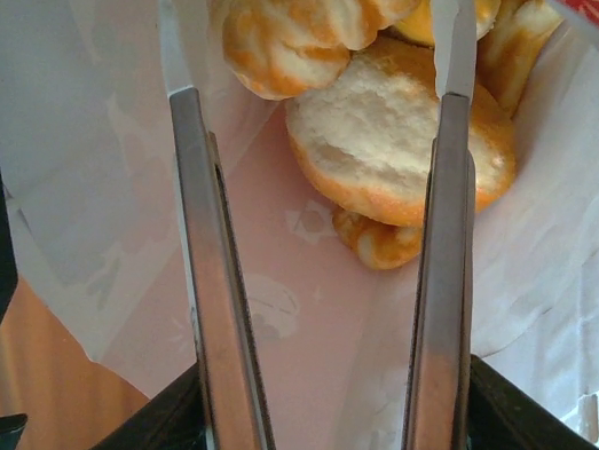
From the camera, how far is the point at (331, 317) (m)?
0.238
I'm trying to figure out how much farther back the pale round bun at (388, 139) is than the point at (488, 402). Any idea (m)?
0.125
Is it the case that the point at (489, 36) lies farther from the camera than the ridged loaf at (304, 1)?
Yes.
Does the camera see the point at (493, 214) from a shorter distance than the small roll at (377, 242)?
Yes.
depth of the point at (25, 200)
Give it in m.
0.145
